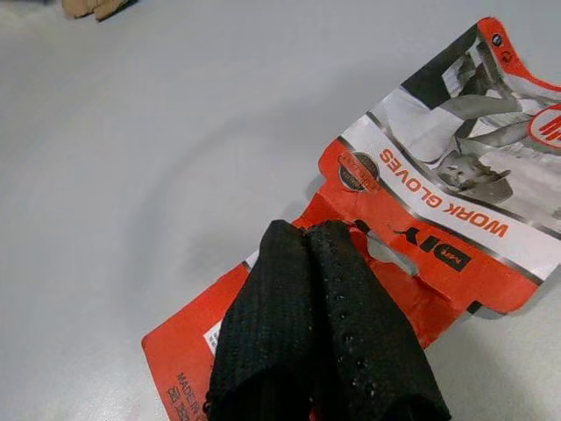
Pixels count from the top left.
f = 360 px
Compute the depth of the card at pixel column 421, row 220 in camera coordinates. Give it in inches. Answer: 4.1
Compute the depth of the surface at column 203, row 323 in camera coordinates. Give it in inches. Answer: 4.1
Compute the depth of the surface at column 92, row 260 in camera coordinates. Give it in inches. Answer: 5.3
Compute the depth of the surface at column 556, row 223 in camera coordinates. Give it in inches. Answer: 3.5
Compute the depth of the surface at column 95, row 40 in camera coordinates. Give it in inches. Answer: 9.9
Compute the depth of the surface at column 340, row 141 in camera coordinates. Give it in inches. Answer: 4.6
